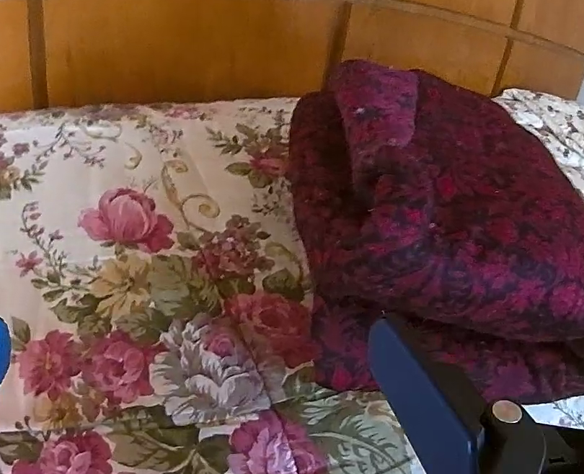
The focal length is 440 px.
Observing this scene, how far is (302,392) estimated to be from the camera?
226mm

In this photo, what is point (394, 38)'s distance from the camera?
59.6 cm

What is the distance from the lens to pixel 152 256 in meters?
0.280

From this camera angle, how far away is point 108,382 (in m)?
0.205

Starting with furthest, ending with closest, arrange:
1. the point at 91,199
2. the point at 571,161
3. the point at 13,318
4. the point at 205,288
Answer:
the point at 571,161 → the point at 91,199 → the point at 205,288 → the point at 13,318

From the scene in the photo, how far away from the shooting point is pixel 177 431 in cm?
19.4

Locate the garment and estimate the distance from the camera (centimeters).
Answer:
(451,233), 18.3 centimeters

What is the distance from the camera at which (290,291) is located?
283 millimetres

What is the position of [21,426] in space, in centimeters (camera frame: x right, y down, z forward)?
(-12.4, 9.6, 17.2)

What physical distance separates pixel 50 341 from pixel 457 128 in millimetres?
276

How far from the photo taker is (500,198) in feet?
0.703

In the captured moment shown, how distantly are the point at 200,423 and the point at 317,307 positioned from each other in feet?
0.289

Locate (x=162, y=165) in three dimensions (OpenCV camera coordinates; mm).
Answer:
(-108, -60, 356)

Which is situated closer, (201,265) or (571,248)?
(571,248)

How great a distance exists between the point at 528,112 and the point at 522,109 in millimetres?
13

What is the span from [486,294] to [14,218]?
299 millimetres

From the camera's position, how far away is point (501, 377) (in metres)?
0.215

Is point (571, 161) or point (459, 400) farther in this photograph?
point (571, 161)
